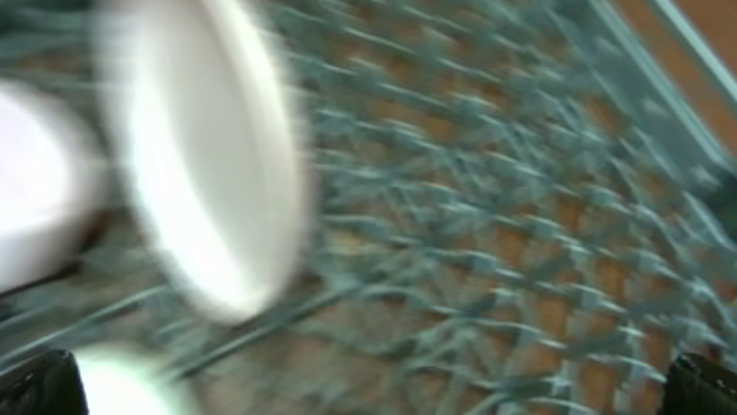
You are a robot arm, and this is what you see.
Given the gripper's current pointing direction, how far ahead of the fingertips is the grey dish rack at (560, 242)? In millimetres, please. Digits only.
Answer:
294
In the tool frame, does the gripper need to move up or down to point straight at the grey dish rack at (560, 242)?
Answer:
down
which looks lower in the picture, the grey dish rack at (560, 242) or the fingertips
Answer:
the fingertips
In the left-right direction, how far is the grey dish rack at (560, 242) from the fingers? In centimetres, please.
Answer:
right by 13.1
